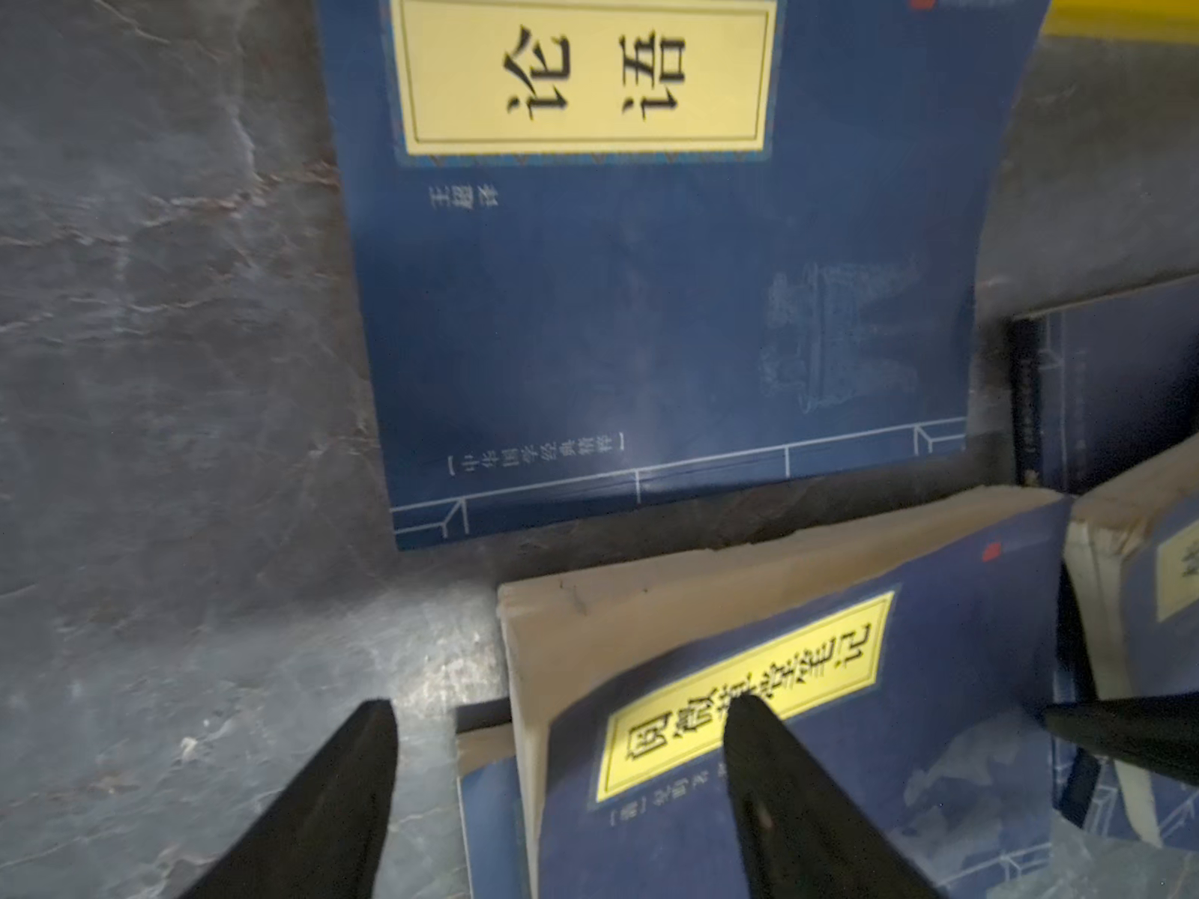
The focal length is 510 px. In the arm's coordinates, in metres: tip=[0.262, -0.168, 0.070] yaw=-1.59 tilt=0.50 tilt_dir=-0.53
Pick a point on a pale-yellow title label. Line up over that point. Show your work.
Pale-yellow title label: at (809, 666)
Spot straight below the gripper: (501, 621)
Gap right in the image ~ 0.072 m
Gap up in the image ~ -0.005 m
Image right, in the arm's axes = (cos(yaw), sin(yaw)) = (cos(-1.59), sin(-1.59)) = (-0.019, -1.000)
Image up, in the arm's axes = (-sin(yaw), cos(yaw)) = (1.000, -0.019)
Move = gap right * image right + gap up * image up = 0.072 * (-0.019, -1.000) + (-0.005) * (1.000, -0.019) = (-0.006, -0.072) m
Goal = tip + move = (0.262, -0.168) + (-0.006, -0.072) = (0.256, -0.240) m
Distance to move = sqrt((-0.006)**2 + (-0.072)**2) = 0.072 m
Already lined up (within 0.02 m)? 0.072 >= 0.02, so no
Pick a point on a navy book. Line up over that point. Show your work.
Navy book: at (665, 201)
Spot straight below the gripper: (501, 621)
Gap right in the image ~ 0.039 m
Gap up in the image ~ 0.107 m
Image right, in the arm's axes = (cos(yaw), sin(yaw)) = (cos(-1.59), sin(-1.59)) = (-0.019, -1.000)
Image up, in the arm's axes = (-sin(yaw), cos(yaw)) = (1.000, -0.019)
Move = gap right * image right + gap up * image up = 0.039 * (-0.019, -1.000) + 0.107 * (1.000, -0.019) = (0.106, -0.041) m
Goal = tip + move = (0.262, -0.168) + (0.106, -0.041) = (0.368, -0.209) m
Distance to move = sqrt(0.106**2 + (-0.041)**2) = 0.114 m
Already lined up (within 0.02 m)? 0.114 >= 0.02, so no
